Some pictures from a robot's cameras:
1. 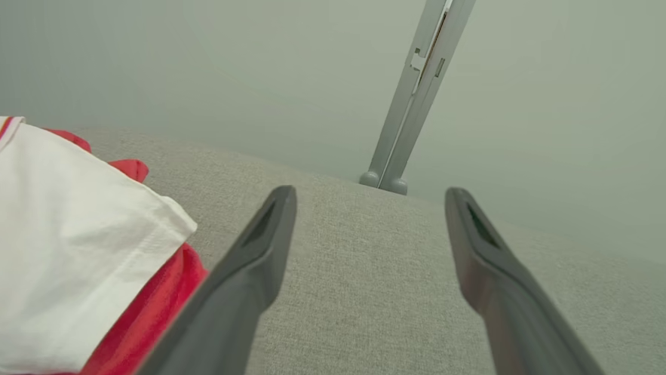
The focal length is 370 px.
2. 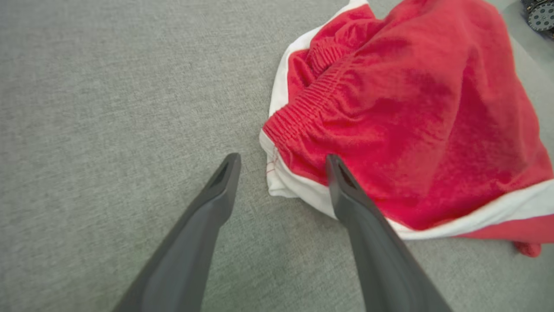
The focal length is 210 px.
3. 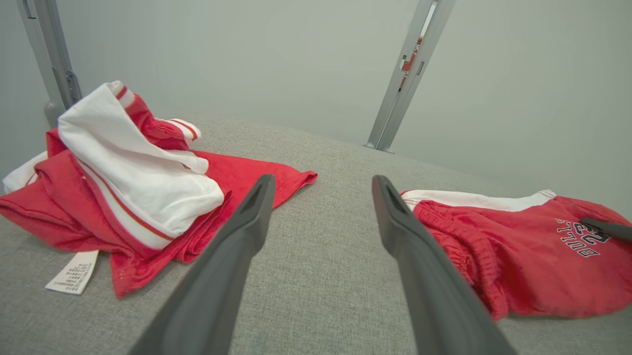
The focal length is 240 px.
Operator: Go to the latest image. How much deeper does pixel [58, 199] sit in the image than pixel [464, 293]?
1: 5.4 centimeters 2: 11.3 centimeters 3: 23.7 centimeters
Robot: 2
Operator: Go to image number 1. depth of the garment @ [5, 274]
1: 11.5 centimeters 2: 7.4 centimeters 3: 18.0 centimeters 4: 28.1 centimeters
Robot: 3
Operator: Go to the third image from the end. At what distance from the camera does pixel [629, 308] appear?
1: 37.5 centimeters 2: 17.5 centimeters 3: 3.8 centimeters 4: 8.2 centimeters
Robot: 1
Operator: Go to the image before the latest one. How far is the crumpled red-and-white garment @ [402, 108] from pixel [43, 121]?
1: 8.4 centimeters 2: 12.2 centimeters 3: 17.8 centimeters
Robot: 3
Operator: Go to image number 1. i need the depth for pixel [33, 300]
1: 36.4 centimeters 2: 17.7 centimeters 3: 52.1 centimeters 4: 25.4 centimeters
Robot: 2
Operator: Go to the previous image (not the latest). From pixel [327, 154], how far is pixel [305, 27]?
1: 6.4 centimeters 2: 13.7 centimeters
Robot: 2
